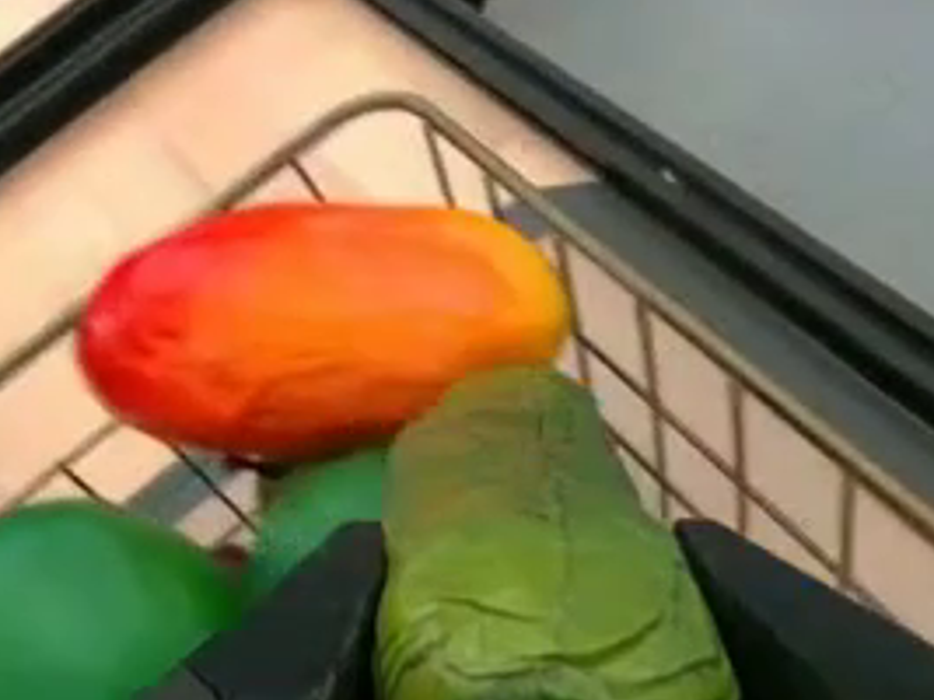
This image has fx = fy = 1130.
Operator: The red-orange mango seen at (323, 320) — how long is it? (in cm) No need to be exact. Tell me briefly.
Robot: Along its longest axis, the red-orange mango seen at (323, 320) measures 11 centimetres.
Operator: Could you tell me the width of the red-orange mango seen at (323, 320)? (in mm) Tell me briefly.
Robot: The breadth of the red-orange mango seen at (323, 320) is about 58 millimetres.
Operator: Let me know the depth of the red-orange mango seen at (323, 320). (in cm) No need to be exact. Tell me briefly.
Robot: The red-orange mango seen at (323, 320) appears at a camera distance of 24 centimetres.
